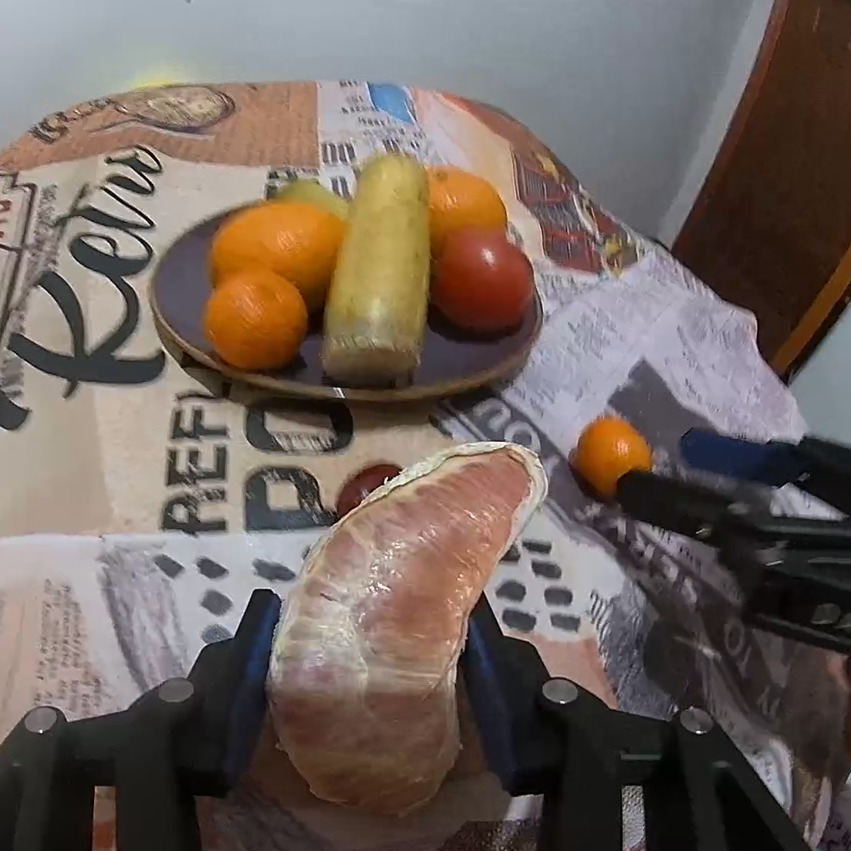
From the camera's viewpoint, the farther of the peeled pomelo segment and the red tomato at [483, 276] is the red tomato.
The peeled pomelo segment has a width of 39 mm.
The real-world distance between the brown plate at [457, 363] and the red tomato at [483, 276] is approximately 42 mm.
